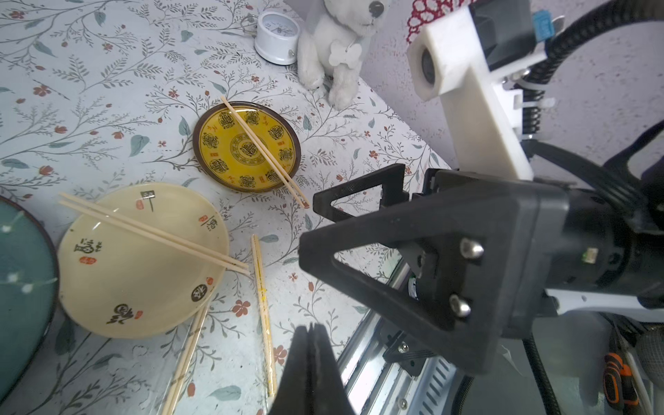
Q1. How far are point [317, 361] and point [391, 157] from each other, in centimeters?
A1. 43 cm

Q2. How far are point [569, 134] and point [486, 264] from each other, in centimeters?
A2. 51 cm

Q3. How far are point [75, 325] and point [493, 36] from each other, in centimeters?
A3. 36 cm

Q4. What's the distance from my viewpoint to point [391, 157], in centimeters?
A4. 45 cm

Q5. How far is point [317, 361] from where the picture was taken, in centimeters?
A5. 7 cm

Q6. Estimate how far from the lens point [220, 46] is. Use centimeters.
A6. 42 cm

